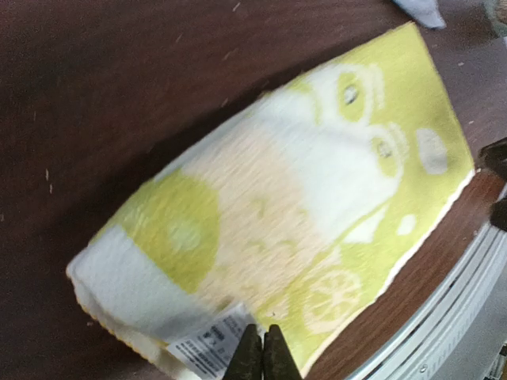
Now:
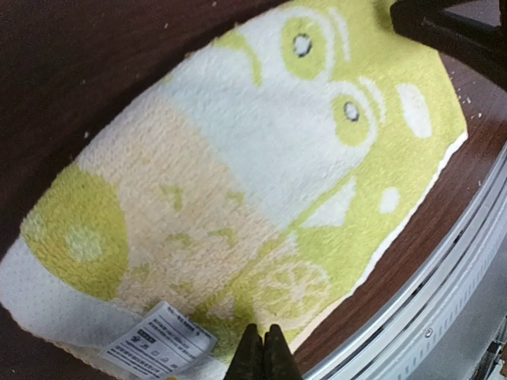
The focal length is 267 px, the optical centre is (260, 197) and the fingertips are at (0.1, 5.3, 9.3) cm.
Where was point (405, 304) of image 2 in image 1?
[402, 343]
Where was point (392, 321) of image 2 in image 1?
[390, 358]
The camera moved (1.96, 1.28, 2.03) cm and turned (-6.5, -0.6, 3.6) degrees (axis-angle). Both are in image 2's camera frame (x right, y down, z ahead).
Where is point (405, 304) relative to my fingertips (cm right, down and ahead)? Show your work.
Same point in image 1: (402, 343)
Lens distortion: too large to triangulate
Depth ≈ 17.0 cm
Right of the camera ≈ 10.9 cm
Down from the camera ≈ 8.0 cm
Offset = (right, down, depth) − fingertips = (10.9, 8.0, 17.0) − (0.1, 5.3, 9.3) = (10.8, 2.7, 7.7) cm
Between the fingers? no
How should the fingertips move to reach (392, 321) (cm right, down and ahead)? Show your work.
Same point in image 1: (390, 358)
Lens distortion: too large to triangulate
Depth ≈ 16.6 cm
Right of the camera ≈ 9.7 cm
Down from the camera ≈ 9.1 cm
Offset = (right, down, depth) − fingertips = (9.7, 9.1, 16.6) − (0.1, 5.3, 9.3) = (9.6, 3.8, 7.3) cm
Between the fingers? no
